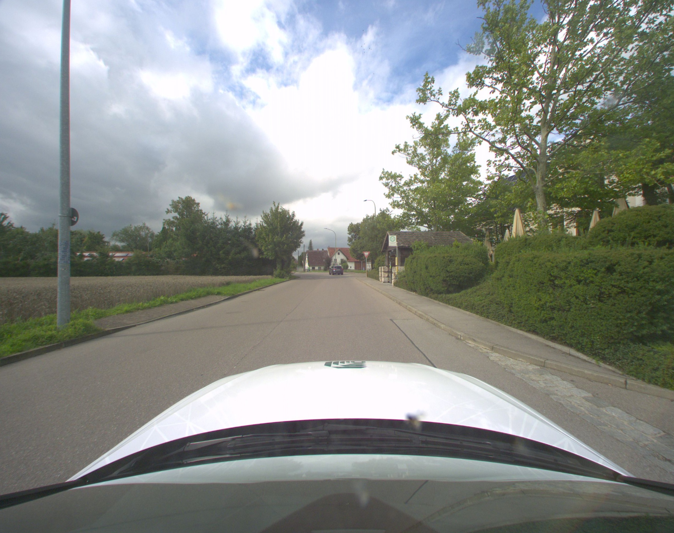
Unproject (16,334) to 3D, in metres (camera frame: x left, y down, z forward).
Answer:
(6.57, 1.38, 5.09)

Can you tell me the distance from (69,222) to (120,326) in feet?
8.96

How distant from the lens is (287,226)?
1220 inches

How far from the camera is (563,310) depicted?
3935 millimetres

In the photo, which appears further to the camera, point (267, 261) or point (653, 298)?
point (267, 261)

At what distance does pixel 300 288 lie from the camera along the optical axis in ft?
61.0

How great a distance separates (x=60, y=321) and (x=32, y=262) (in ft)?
136

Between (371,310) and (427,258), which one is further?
(427,258)

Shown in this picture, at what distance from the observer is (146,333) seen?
20.3 ft

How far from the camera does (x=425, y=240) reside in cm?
1717

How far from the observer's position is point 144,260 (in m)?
32.4

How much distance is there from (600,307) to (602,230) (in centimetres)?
211

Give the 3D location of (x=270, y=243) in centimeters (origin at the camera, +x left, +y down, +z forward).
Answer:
(850, -257, 3003)

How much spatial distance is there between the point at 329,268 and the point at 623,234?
65965 mm

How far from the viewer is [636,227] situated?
4.11 metres

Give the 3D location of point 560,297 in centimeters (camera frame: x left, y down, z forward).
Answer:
(-342, 50, 394)

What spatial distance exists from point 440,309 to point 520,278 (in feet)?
10.8

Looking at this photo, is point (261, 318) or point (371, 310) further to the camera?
point (371, 310)

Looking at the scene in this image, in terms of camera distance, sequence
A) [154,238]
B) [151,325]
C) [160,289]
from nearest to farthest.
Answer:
[151,325] < [160,289] < [154,238]

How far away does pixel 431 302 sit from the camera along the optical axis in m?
9.15

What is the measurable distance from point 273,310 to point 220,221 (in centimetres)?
3049

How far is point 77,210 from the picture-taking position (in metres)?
5.84

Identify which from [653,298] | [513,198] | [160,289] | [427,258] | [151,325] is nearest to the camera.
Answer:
[653,298]
